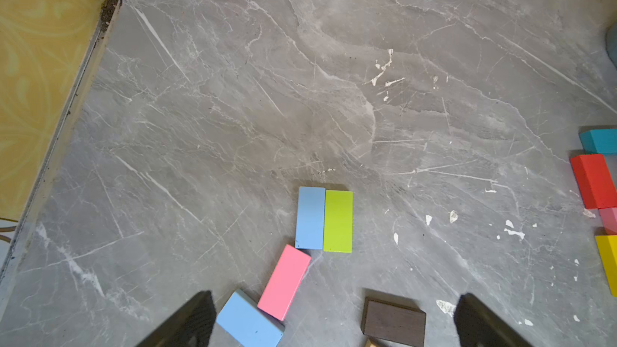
Viewed upside down, would the dark brown block at (x=393, y=323) look higher in the photo than the green block at (x=337, y=220)?
A) yes
B) no
A) yes

If the robot must leave behind whichever item appears nearer the bottom of the photo, which of the green block at (x=337, y=220) or the dark brown block at (x=393, y=323) does it take?
A) the dark brown block
B) the green block
B) the green block

